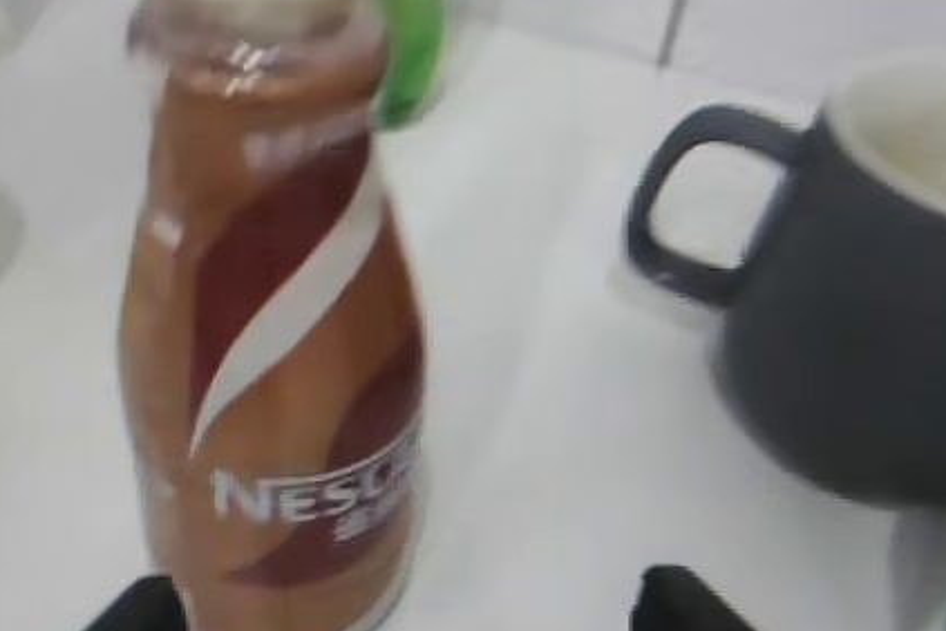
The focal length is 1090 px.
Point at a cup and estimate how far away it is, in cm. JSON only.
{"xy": [931, 294], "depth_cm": 20.8}
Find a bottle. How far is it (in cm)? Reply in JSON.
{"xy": [271, 332], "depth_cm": 14.6}
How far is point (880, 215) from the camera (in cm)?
20.5
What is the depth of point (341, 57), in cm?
13.0
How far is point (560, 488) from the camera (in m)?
0.238
